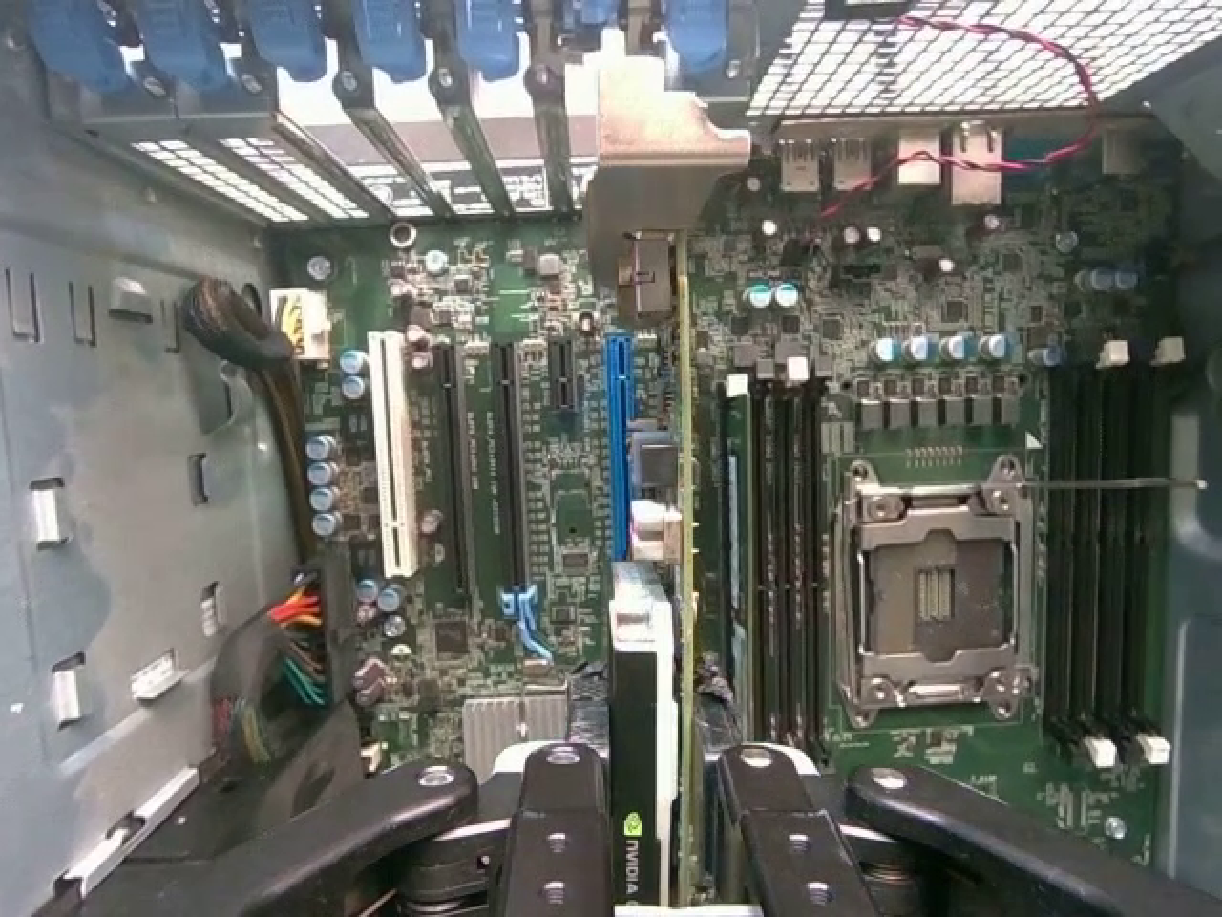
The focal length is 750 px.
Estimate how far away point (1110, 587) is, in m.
0.281
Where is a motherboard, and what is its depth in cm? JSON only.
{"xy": [919, 363], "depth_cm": 27.5}
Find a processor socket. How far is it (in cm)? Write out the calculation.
Position in the image: (936, 564)
Opposite edges: (930, 487), (938, 704)
Apparent size = sqrt((938 - 930)**2 + (704 - 487)**2) = 217 px
Real size ~ 8.4 cm
Distance = focal length * real size / apparent size = 750 * 8.4 / 217 = 29.0 cm
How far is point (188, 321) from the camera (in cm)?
20.6
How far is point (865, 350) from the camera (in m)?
0.274
